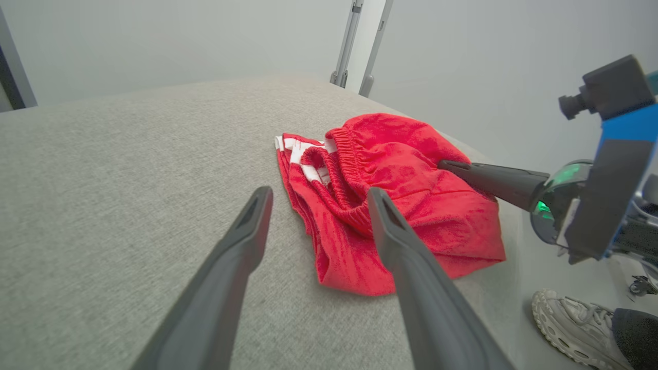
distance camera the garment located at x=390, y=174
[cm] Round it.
Maybe 20cm.
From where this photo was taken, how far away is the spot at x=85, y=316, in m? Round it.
That's 0.11m.
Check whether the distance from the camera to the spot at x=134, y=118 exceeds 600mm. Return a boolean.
False
